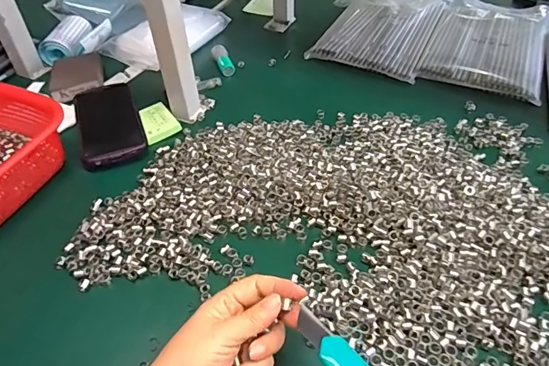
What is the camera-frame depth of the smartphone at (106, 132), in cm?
59.1
